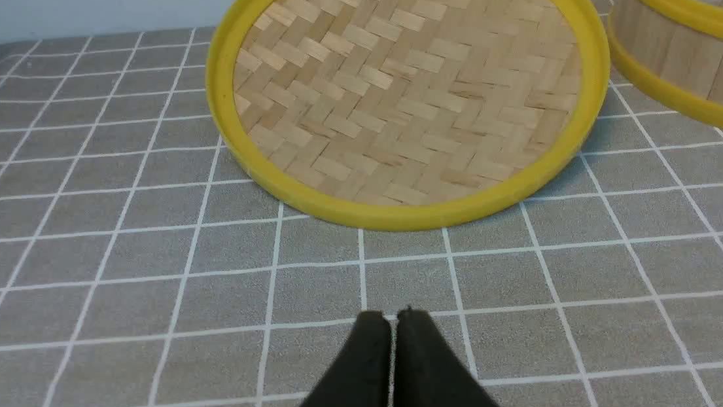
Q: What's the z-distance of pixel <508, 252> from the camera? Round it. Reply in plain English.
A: Pixel <508, 252> is at a depth of 32 cm.
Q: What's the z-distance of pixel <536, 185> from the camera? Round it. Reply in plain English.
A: Pixel <536, 185> is at a depth of 34 cm.
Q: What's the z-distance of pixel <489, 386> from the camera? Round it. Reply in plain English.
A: Pixel <489, 386> is at a depth of 26 cm.
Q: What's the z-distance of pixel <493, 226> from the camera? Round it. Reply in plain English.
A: Pixel <493, 226> is at a depth of 34 cm.
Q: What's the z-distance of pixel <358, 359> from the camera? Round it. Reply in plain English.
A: Pixel <358, 359> is at a depth of 9 cm.
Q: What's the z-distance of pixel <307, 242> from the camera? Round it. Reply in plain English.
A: Pixel <307, 242> is at a depth of 33 cm.
